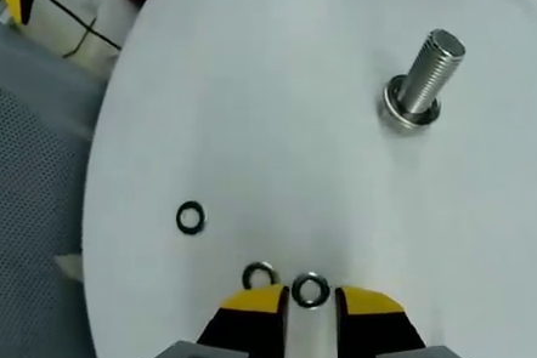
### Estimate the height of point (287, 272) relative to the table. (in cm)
It's 0.0 centimeters up.

